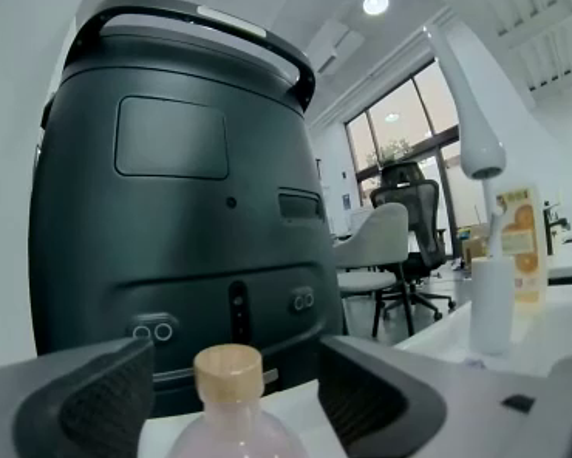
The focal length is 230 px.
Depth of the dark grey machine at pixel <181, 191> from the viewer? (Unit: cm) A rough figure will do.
It's 27 centimetres away.
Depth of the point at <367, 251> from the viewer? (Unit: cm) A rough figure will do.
It's 108 centimetres away.
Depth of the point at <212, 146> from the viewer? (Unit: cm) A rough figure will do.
It's 31 centimetres away.
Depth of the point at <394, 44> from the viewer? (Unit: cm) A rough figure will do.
It's 398 centimetres away.
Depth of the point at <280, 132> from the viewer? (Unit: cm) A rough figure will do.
It's 41 centimetres away.
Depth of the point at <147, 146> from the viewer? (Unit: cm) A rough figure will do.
It's 25 centimetres away.
